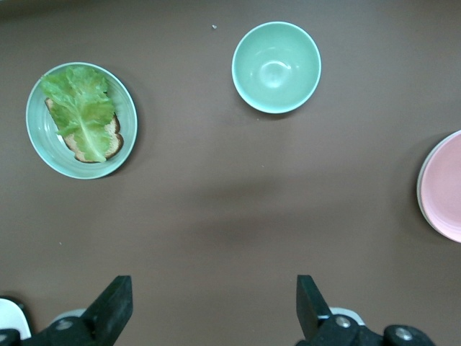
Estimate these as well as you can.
What's the minimum gripper opening that fits around the green bowl at (276,61), in mm? Format: JSON
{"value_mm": 135}

Depth to the green bowl at (276,61), please. (Unit: mm) Format: JSON
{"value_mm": 458}

